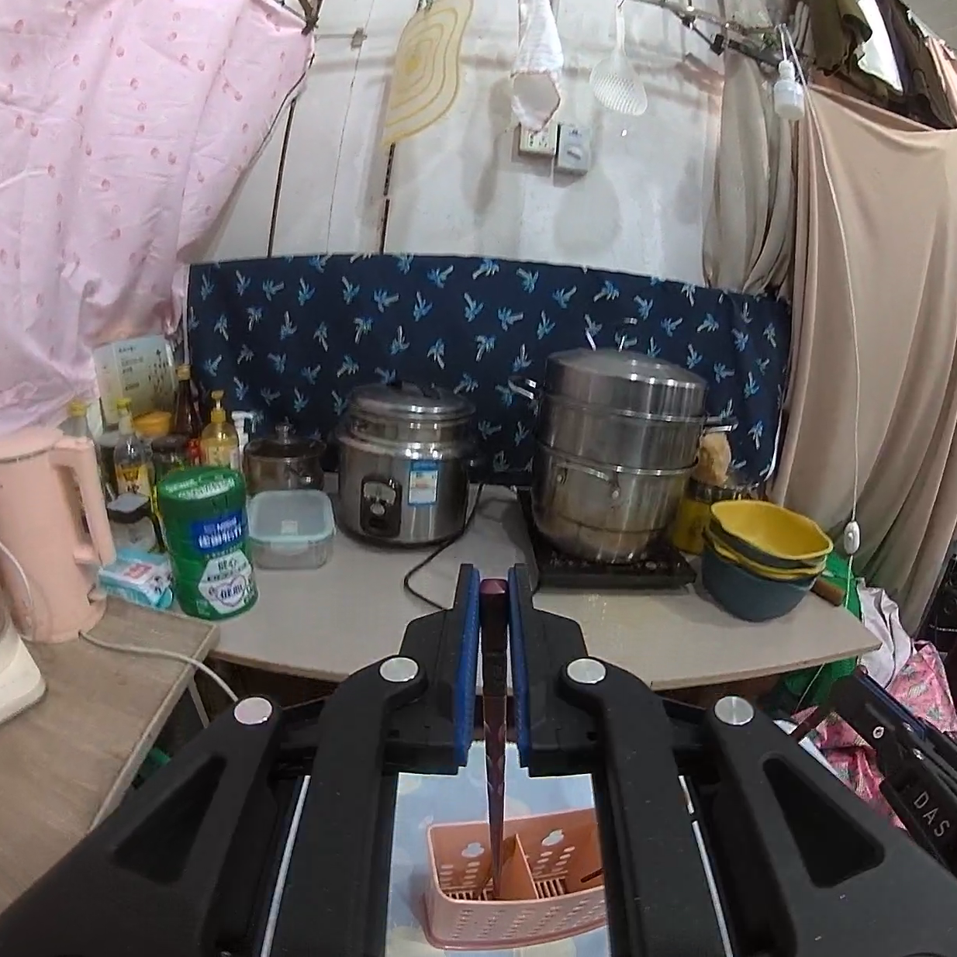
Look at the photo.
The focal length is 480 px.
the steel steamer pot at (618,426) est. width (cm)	26.5
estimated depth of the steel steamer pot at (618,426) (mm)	681
